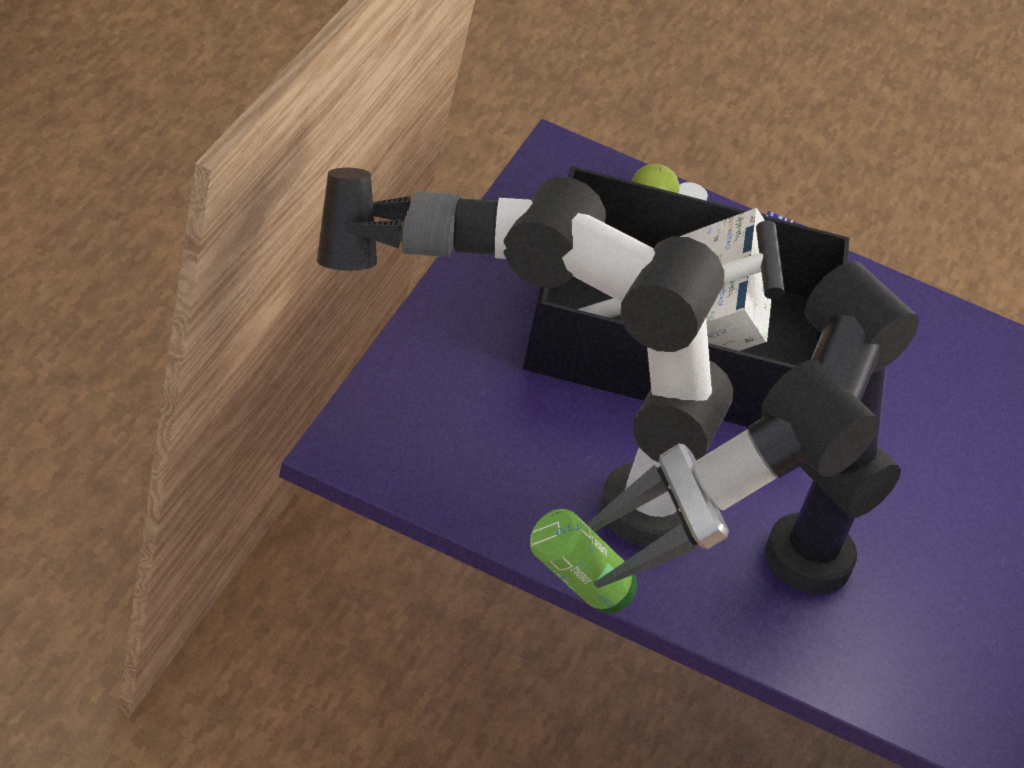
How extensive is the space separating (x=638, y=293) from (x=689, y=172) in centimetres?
185.8

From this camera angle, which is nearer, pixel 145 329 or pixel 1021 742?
pixel 1021 742

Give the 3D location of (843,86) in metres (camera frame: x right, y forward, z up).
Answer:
(0.681, 4.845, 0.611)

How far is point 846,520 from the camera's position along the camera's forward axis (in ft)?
9.46

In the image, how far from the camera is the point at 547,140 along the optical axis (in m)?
3.50

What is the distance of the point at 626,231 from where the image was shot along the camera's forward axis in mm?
3323

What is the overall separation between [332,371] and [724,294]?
75.1cm

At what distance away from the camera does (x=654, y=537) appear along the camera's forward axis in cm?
292.2

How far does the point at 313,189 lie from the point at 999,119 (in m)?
2.21

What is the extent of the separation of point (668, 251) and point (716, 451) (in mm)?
310

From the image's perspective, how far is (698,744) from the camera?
3524 mm

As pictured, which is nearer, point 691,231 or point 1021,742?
point 1021,742

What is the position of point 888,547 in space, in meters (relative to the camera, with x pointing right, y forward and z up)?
(0.483, 3.029, -0.210)

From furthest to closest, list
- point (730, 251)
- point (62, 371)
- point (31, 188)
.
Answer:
point (31, 188) > point (62, 371) > point (730, 251)

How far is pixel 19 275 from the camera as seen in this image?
395.0cm

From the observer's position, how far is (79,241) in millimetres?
4040

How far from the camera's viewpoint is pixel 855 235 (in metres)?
4.49

